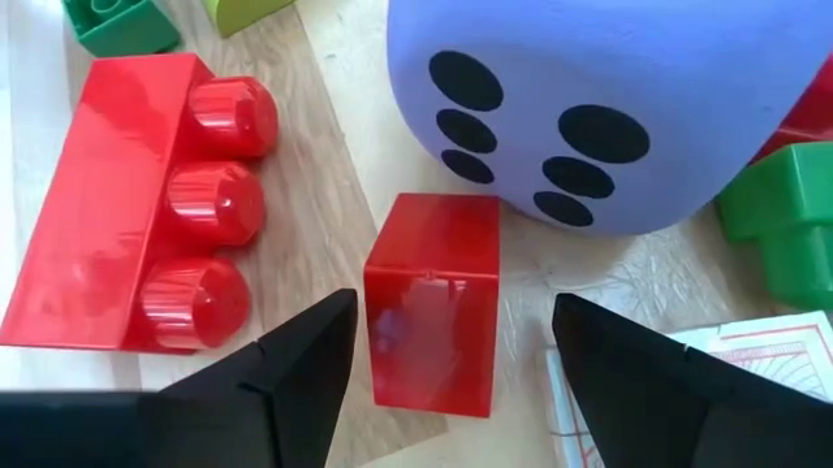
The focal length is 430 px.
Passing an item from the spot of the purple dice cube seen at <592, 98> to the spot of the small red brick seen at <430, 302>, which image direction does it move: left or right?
left
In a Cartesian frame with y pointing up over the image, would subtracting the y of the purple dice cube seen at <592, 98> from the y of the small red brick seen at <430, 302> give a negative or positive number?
negative
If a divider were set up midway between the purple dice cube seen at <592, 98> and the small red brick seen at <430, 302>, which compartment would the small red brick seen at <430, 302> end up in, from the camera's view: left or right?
left
